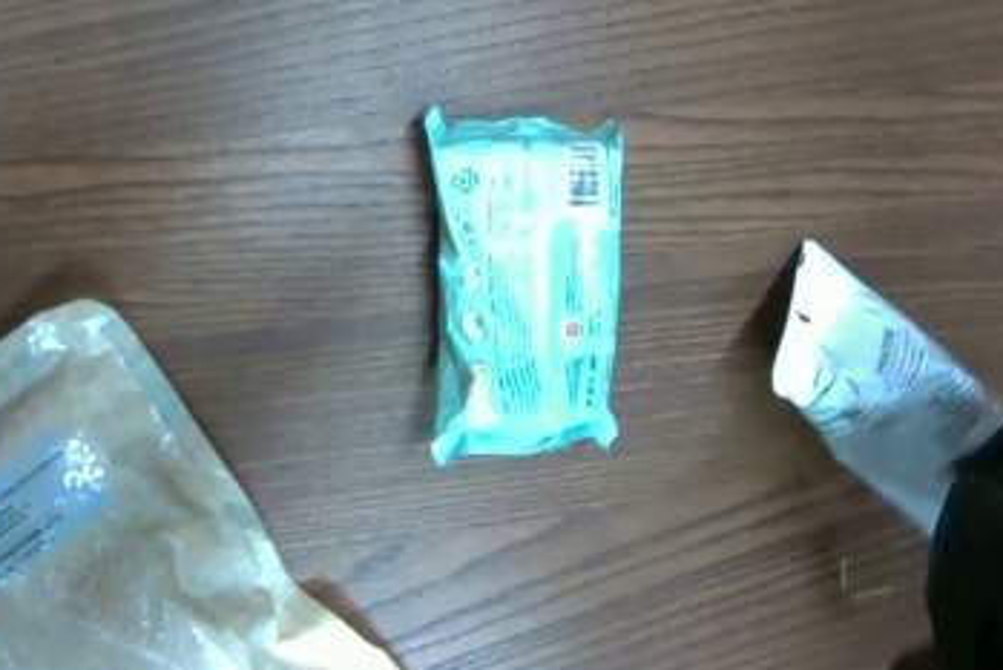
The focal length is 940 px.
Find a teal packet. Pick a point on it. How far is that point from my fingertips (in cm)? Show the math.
Where the fingertips would meet: at (419, 528), depth ≈ 9.5 cm
Teal packet: at (527, 176), depth ≈ 34.7 cm
Forward = object depth - fingertip depth = 34.7 - 9.5 = 25.2 cm
Right of the fingertips ≈ 3.8 cm
Down from the fingertips ≈ -4.2 cm
Straight-line distance = √(forward² + right² + down²) = √(25.2² + 3.8² + (-4.2)²) = 25.8 cm
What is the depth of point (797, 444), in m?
0.403
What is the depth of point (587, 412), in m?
0.353
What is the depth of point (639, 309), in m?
0.386
